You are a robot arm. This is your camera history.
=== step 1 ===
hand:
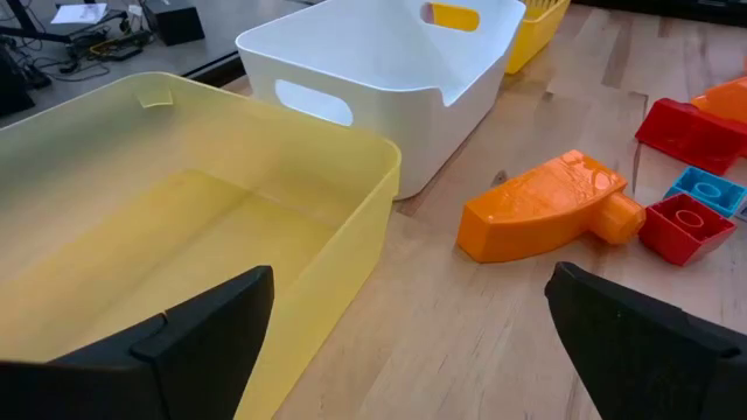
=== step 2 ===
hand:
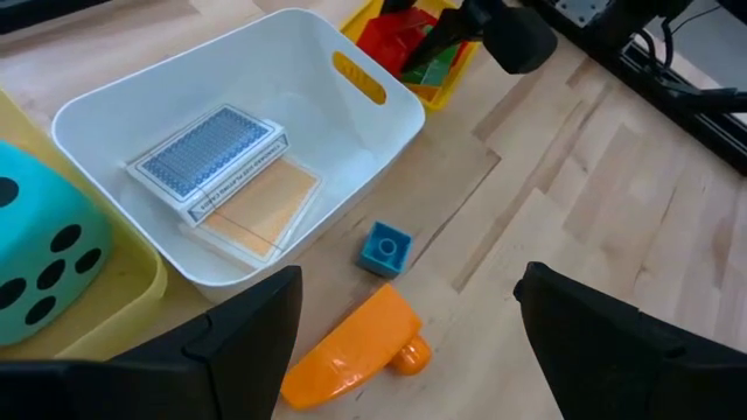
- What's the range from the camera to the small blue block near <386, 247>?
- roughly 29 cm
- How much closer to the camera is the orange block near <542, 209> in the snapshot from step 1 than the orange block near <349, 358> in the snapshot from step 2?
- 3 cm
